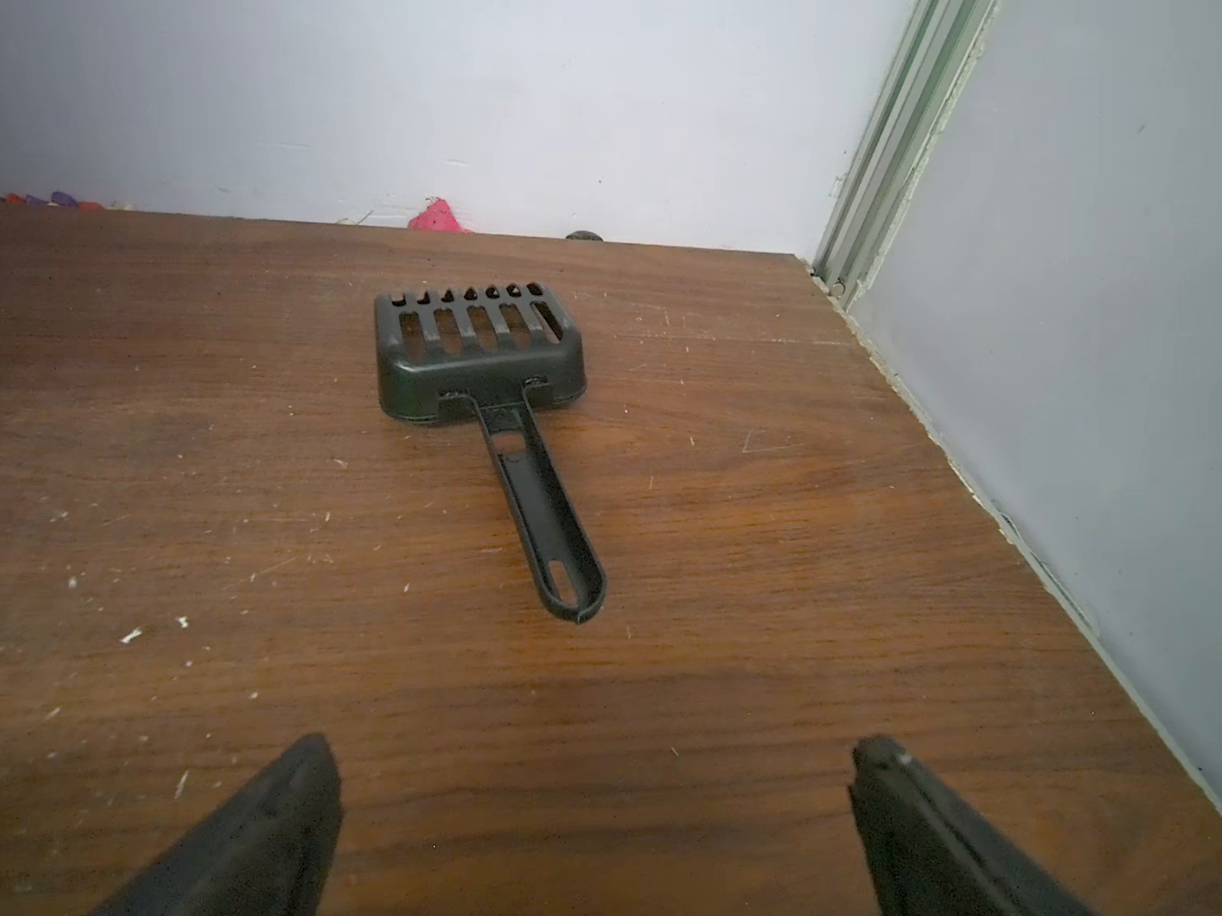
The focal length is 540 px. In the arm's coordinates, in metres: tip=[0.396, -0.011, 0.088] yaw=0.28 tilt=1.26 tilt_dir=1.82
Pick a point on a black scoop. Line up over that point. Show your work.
Black scoop: at (484, 357)
Going straight down, the gripper lands at: (561, 875)
Gap right in the image: about -0.048 m
Gap up in the image: about 0.175 m
Image right, in the arm's axes = (cos(yaw), sin(yaw)) = (cos(0.28), sin(0.28)) = (0.961, 0.276)
Image up, in the arm's axes = (-sin(yaw), cos(yaw)) = (-0.276, 0.961)
Move = gap right * image right + gap up * image up = -0.048 * (0.961, 0.276) + 0.175 * (-0.276, 0.961) = (-0.094, 0.155) m
Target = tip + move = (0.396, -0.011) + (-0.094, 0.155) = (0.302, 0.144) m
Length of the move = sqrt((-0.094)^2 + 0.155^2) = 0.181 m
Lined up to begin with (within 0.02 m)? 0.181 >= 0.02, so no
